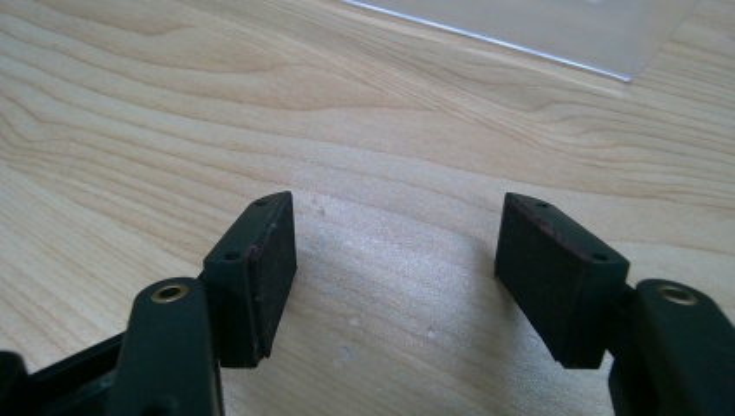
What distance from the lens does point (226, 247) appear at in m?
0.067

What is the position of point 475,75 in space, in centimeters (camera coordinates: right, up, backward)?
(4.4, 5.2, -14.5)

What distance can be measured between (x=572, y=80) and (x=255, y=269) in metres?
0.141

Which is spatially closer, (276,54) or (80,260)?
(80,260)

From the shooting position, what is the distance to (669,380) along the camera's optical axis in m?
0.048

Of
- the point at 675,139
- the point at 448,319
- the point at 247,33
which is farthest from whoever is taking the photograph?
the point at 247,33

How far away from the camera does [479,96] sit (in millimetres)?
140

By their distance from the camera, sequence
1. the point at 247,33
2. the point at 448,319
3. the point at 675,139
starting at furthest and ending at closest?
the point at 247,33, the point at 675,139, the point at 448,319

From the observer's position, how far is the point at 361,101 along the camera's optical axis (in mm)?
139

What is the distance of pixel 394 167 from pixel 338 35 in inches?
2.76

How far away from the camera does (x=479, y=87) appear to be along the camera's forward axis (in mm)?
142

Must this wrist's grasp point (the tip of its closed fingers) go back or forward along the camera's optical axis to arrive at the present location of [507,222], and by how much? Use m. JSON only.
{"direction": "back", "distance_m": 0.023}

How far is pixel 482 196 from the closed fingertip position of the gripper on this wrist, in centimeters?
3.1

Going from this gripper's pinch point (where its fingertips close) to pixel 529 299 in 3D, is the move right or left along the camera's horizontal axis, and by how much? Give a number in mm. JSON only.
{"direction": "right", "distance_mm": 26}

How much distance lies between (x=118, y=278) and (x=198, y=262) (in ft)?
0.074

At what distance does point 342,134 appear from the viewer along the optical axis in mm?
131

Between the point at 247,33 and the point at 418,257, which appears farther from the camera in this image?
the point at 247,33

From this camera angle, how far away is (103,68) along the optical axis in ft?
0.482

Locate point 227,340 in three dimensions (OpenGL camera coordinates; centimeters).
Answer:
(-2.4, -2.4, -6.7)

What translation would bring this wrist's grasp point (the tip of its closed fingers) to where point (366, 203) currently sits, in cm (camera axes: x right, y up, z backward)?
(-0.8, 0.5, -0.8)

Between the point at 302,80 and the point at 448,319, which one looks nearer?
the point at 448,319

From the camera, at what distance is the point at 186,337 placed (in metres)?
0.052

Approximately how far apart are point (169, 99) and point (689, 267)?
0.180 metres

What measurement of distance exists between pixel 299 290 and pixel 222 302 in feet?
0.134

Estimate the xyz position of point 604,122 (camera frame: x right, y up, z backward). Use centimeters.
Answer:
(8.7, 3.1, -13.4)

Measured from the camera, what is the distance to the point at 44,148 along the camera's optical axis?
0.422 feet

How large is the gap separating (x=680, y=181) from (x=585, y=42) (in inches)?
2.35
